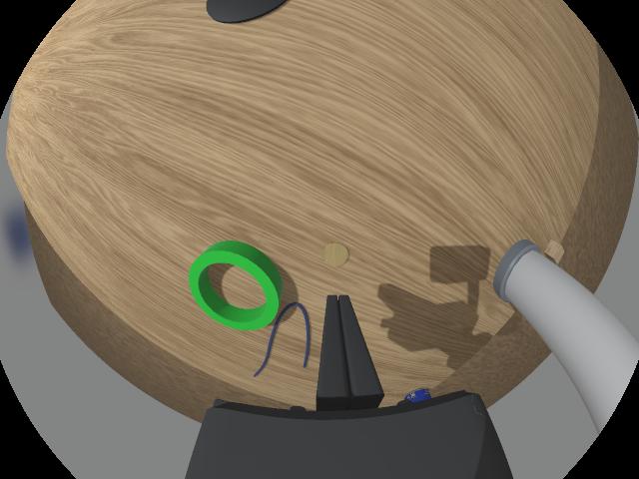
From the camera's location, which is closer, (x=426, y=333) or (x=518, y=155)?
(x=518, y=155)

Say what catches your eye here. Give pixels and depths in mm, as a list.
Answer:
- coin (334, 254): 199 mm
- block (554, 251): 173 mm

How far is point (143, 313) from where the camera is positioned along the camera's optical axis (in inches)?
10.11

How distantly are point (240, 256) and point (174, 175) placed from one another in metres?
0.111

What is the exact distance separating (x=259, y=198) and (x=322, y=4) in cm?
20.0

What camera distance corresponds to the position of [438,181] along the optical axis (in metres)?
0.170

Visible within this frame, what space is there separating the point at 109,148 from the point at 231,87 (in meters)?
0.190

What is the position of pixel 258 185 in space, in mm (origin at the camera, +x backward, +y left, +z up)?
(-177, 54, 48)

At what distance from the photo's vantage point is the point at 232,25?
0.375ft

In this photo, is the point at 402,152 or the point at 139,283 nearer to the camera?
the point at 402,152

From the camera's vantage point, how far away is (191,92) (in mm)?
141

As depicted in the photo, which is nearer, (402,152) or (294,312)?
(402,152)

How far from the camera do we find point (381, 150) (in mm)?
163

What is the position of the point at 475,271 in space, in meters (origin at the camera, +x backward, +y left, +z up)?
(-0.206, -0.189, -0.039)

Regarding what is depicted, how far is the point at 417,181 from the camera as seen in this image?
17.1cm

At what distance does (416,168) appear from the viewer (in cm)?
16.7

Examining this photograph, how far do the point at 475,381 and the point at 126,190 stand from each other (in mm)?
2965

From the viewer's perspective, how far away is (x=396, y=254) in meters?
0.200
